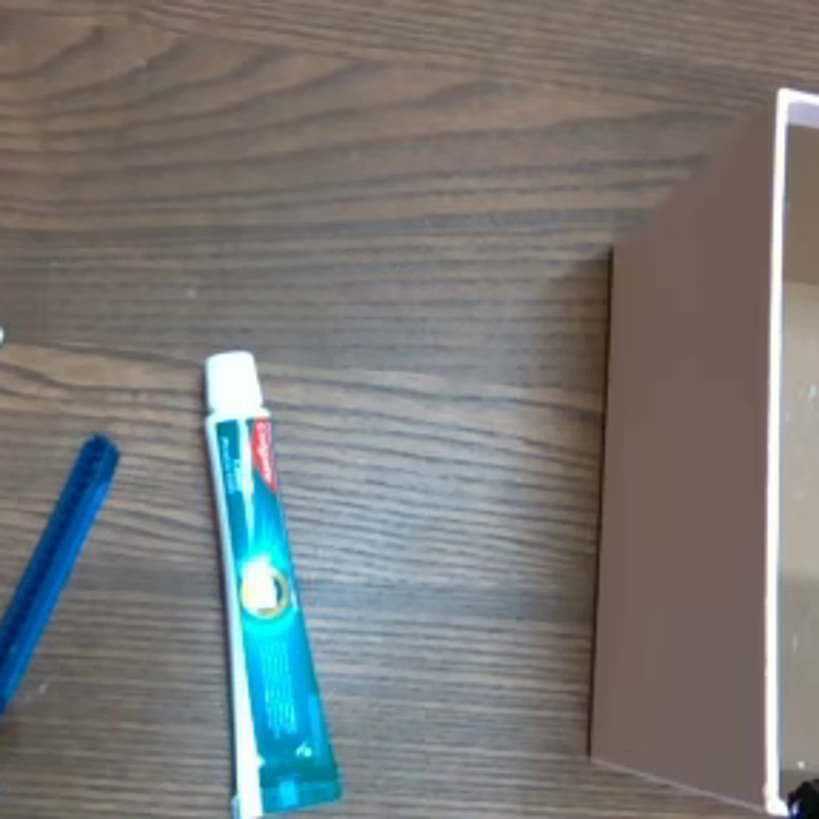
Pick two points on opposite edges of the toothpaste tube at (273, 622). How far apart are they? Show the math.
Actual span ≈ 13.9 cm
Edges: (256, 364), (287, 811)
Span in the image = √((287 - 256)² + (811 - 364)²) = 448 px
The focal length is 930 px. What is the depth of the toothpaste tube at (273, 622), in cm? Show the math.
Depth = focal length · actual span / span in the image = 930 · 13.9 / 448 = 28.9 cm
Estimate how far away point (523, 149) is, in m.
0.345
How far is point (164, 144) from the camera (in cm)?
32.5
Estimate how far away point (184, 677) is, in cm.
29.4
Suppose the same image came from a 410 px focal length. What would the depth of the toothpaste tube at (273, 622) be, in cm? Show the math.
Depth = focal length · actual span / span in the image = 410 · 13.9 / 448 = 12.7 cm
